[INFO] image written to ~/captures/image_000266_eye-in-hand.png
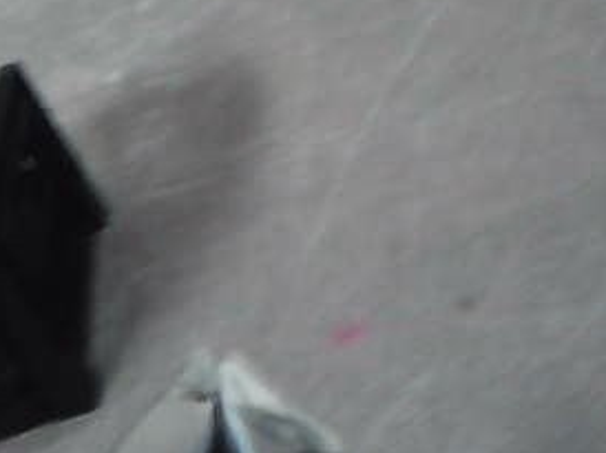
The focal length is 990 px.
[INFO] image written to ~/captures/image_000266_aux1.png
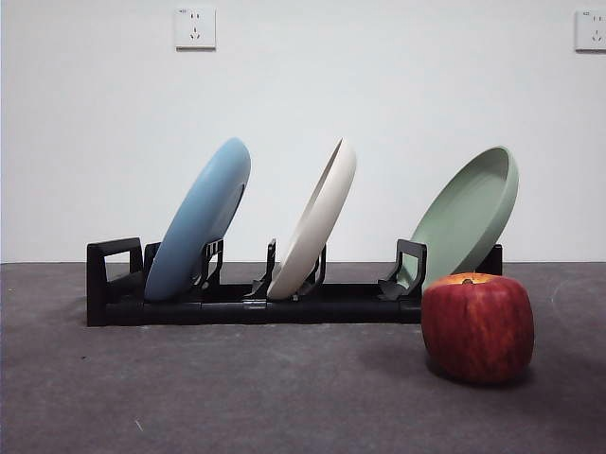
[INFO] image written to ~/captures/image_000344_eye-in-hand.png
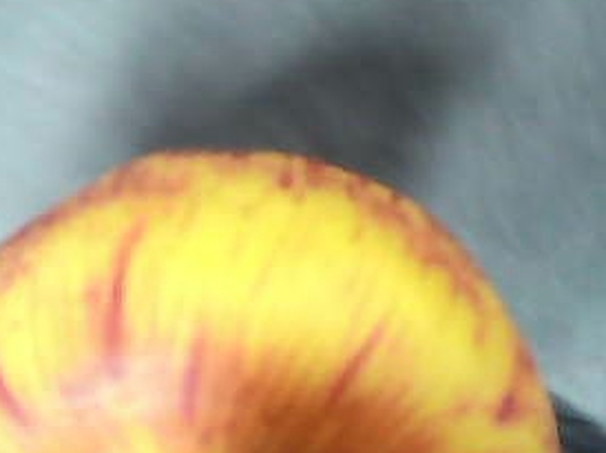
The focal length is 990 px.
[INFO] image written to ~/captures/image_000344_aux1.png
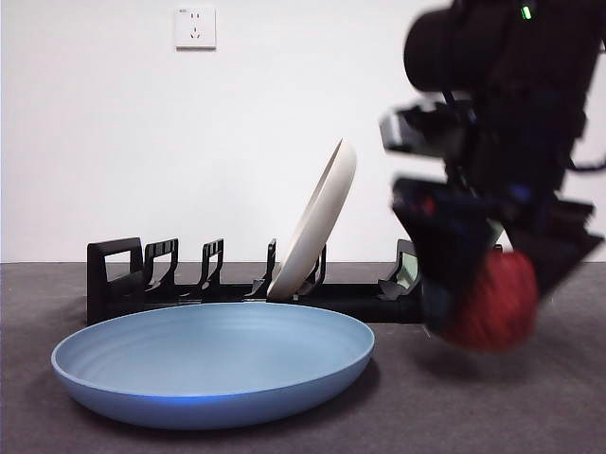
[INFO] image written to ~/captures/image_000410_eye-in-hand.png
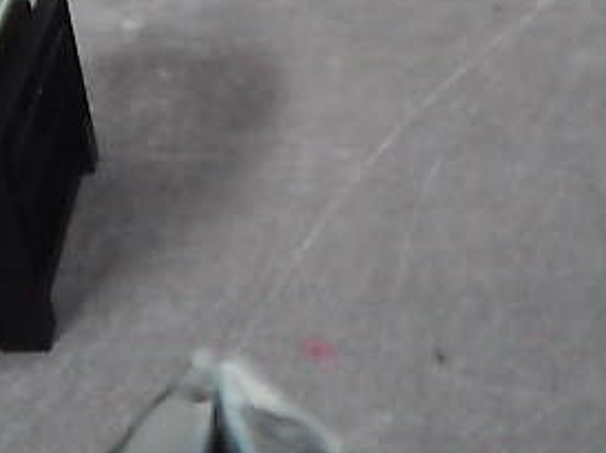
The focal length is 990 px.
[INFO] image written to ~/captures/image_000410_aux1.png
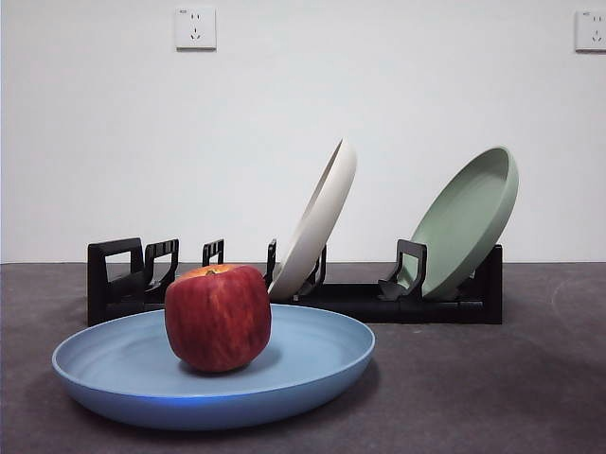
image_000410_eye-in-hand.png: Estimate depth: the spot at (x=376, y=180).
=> 0.38 m
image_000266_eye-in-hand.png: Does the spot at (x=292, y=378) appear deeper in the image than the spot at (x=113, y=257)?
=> No
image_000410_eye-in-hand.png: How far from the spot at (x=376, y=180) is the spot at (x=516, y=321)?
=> 0.09 m
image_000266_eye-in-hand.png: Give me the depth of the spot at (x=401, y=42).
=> 0.43 m
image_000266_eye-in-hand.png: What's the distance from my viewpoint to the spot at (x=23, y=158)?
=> 0.34 m
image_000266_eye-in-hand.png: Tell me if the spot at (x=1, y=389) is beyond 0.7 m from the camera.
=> No
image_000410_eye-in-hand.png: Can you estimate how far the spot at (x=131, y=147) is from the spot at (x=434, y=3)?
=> 0.18 m
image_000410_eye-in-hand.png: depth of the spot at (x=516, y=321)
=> 0.32 m
